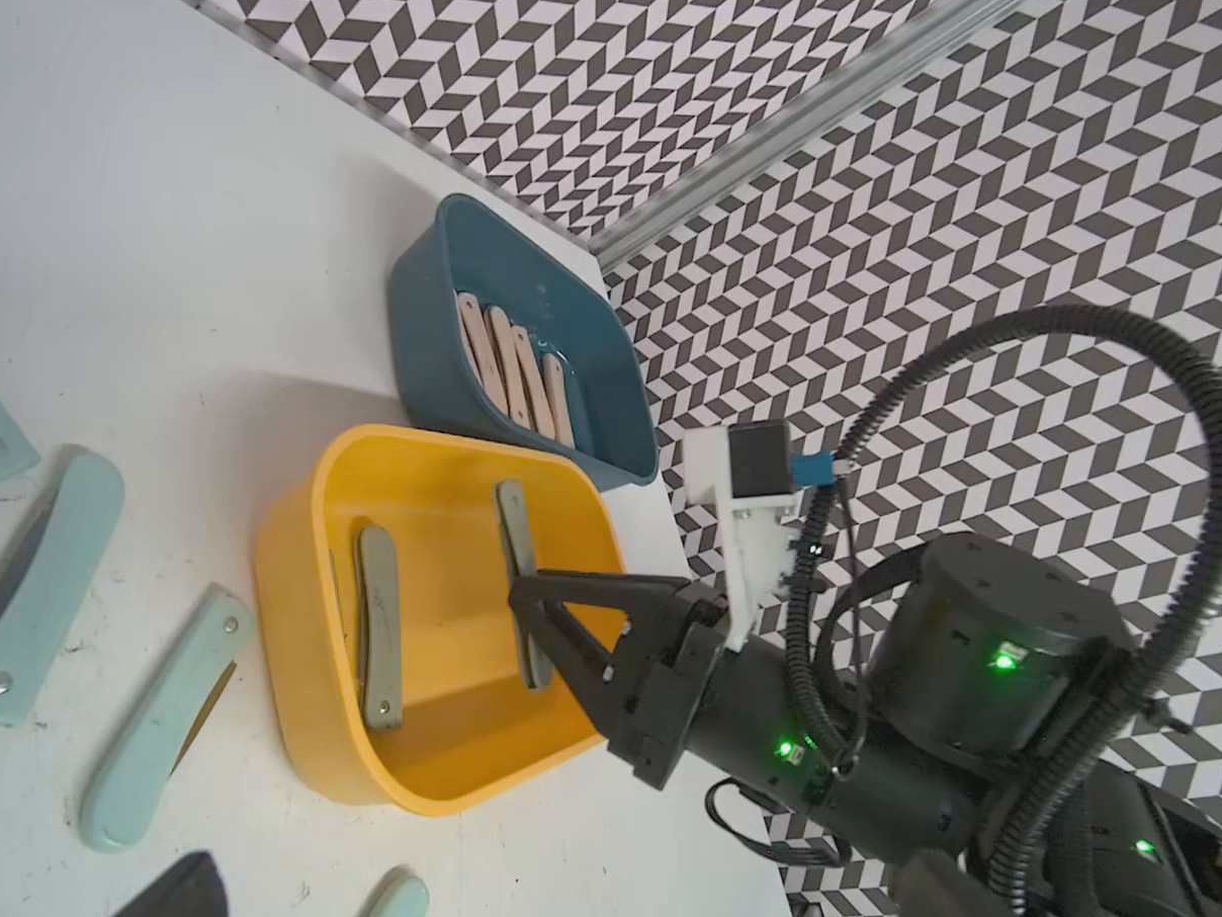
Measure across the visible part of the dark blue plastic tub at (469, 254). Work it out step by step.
Actual span ≈ 27.2 cm
Opposite edges: (393, 271), (657, 472)
Span in pixels = √((657 - 393)² + (472 - 271)²) = 332 px
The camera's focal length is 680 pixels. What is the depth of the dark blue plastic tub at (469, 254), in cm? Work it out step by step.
Distance from the camera = focal length × actual span / span in pixels = 680 × 27.2 / 332 = 55.7 cm
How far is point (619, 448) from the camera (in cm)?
61.4
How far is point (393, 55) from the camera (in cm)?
51.4
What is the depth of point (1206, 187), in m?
0.56
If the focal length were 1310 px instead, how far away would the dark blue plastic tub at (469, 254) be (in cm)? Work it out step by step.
Distance from the camera = focal length × actual span / span in pixels = 1310 × 27.2 / 332 = 107.3 cm
